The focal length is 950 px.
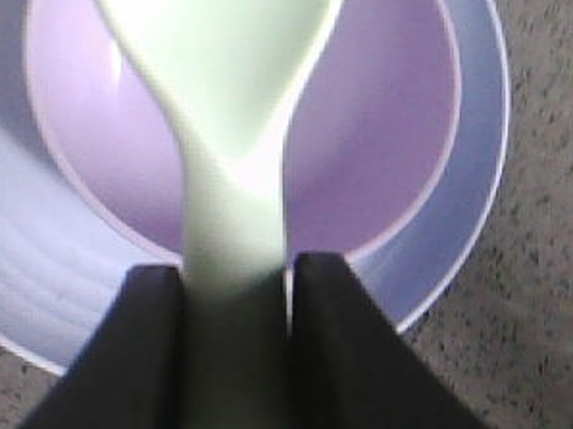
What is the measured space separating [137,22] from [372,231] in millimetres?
179

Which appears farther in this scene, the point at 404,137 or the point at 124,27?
the point at 404,137

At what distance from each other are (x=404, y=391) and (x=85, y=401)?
0.092ft

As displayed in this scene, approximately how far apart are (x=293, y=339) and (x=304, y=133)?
0.693 ft

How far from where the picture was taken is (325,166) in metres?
0.31

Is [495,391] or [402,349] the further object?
[495,391]

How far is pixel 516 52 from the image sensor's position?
38.7cm

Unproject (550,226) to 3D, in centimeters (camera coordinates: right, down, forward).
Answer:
(10.2, 0.4, 38.0)

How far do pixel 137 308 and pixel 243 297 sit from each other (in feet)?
0.05

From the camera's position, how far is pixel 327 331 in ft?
0.32

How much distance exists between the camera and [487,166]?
0.34m

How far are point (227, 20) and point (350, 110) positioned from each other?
0.654ft

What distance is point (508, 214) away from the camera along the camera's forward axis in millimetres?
374

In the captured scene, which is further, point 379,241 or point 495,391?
point 495,391

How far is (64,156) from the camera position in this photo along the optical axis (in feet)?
0.85

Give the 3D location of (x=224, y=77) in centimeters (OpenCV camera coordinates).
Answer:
(-0.8, -1.8, 12.3)

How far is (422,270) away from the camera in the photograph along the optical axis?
0.32 metres

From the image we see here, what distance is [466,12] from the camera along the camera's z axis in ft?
1.17

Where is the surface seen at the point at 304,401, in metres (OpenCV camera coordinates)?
(0.002, 0.020, 0.105)

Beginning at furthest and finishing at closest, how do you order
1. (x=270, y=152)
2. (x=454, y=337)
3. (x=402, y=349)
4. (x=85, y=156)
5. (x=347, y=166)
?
(x=454, y=337)
(x=347, y=166)
(x=85, y=156)
(x=270, y=152)
(x=402, y=349)

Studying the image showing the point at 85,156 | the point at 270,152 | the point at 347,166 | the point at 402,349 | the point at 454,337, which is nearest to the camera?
the point at 402,349

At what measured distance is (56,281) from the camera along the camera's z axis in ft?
0.97

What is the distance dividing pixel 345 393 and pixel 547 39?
334 millimetres
